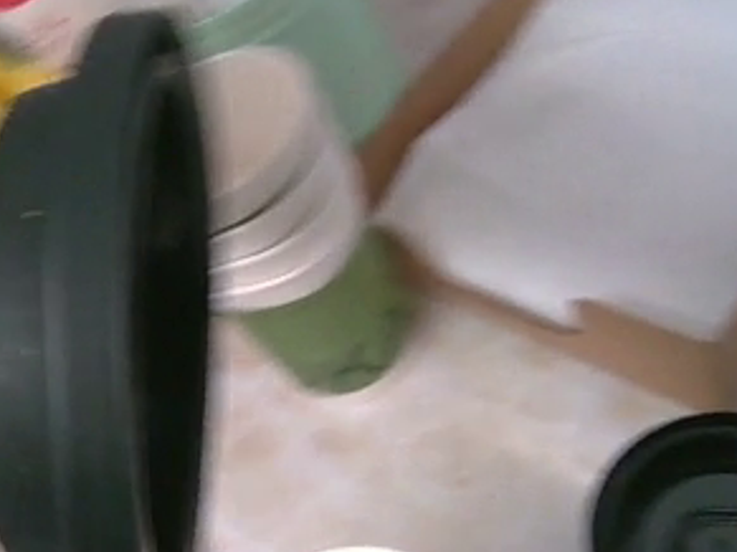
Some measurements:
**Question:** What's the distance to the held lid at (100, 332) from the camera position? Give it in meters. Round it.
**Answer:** 0.10 meters

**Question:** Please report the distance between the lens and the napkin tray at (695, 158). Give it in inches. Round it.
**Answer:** 18 inches

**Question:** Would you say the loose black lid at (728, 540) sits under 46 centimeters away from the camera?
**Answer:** yes

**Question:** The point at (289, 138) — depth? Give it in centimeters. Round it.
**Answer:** 36 centimeters

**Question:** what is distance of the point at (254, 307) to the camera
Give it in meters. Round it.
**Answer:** 0.40 meters

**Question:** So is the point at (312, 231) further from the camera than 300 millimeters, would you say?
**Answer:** yes

